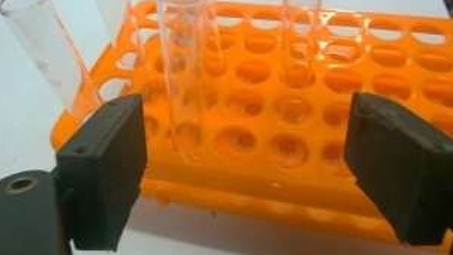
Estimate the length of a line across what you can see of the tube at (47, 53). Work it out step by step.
True size ≈ 1.4 cm
Endpoints: (35, 62), (69, 38)
Apparent size = √((69 - 35)² + (62 - 38)²) = 42 px
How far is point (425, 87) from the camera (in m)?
0.16
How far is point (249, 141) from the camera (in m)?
0.15
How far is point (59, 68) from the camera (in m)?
0.11
